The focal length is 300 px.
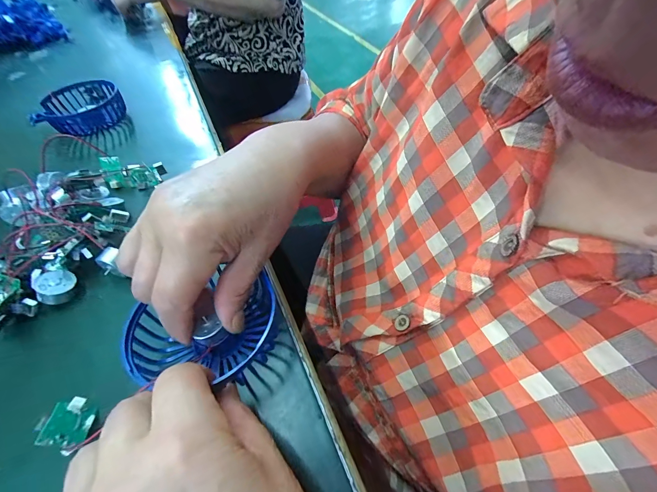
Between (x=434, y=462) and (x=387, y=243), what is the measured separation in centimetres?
15.5

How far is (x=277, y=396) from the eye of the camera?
202mm

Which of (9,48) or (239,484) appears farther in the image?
(9,48)

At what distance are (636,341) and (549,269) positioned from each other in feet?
0.13

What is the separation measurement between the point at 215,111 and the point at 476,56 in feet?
2.47

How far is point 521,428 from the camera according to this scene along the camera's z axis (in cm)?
16.6

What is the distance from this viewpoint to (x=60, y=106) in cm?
38.0

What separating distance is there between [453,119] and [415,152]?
0.03m

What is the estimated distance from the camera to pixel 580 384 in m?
0.14

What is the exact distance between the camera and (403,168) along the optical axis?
220mm

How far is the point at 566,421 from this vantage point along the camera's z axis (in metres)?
0.15

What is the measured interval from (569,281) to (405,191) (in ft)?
0.38

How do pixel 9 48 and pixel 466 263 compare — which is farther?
pixel 9 48

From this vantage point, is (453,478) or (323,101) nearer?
(453,478)

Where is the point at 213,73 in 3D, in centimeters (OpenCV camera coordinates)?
(-28.1, -42.2, 73.3)

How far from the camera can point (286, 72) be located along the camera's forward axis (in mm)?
809

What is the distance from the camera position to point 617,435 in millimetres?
132

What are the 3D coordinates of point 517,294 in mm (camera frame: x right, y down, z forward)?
(105, 27, 167)

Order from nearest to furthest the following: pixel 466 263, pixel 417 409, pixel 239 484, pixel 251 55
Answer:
pixel 239 484
pixel 466 263
pixel 417 409
pixel 251 55

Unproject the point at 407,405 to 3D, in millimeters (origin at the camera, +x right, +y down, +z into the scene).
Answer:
(58, 117, 220)

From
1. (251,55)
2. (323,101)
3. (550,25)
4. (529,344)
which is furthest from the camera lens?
(251,55)

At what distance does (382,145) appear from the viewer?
25.5cm

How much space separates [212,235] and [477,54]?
18.2cm
